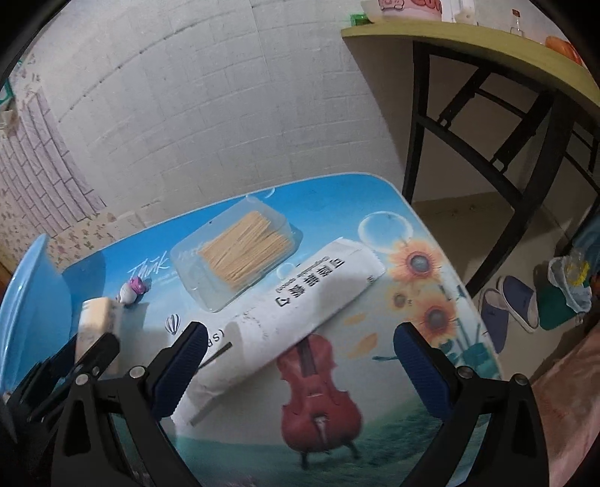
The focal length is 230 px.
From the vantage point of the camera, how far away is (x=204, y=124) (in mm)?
514

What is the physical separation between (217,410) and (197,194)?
0.71 metres

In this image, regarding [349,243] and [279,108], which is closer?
[349,243]

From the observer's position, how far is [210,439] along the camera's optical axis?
4.03 inches

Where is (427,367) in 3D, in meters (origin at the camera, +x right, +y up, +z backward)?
(0.048, -0.042, -0.071)

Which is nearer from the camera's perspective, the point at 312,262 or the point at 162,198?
the point at 312,262

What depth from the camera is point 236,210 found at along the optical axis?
0.20m

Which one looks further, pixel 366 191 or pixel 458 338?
pixel 366 191

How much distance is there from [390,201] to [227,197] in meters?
0.63

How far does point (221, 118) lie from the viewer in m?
0.51

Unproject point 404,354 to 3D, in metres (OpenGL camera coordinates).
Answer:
(0.048, -0.046, -0.092)

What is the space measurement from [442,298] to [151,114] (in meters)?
0.73

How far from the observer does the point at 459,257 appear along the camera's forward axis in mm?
772

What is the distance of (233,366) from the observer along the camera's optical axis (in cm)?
11.9

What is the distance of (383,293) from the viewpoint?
0.500 ft

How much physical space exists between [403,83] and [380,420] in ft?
2.44

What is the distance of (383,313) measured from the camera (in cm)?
14.3

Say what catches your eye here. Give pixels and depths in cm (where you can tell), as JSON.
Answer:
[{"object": "white spoon packet", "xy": [300, 304], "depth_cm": 14.0}, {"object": "black-framed shelf table", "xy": [487, 49]}, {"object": "small pink-and-white toy", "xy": [131, 290], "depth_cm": 17.0}, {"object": "picture-printed table", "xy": [386, 387], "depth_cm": 11.2}, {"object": "clear toothpick box", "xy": [236, 255]}]
